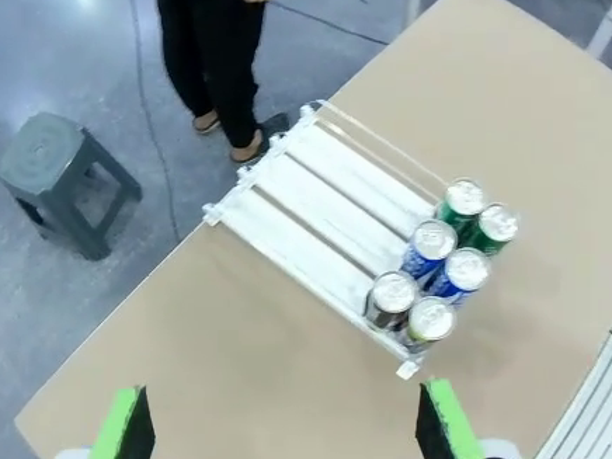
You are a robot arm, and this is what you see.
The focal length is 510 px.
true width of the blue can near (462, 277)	2 in
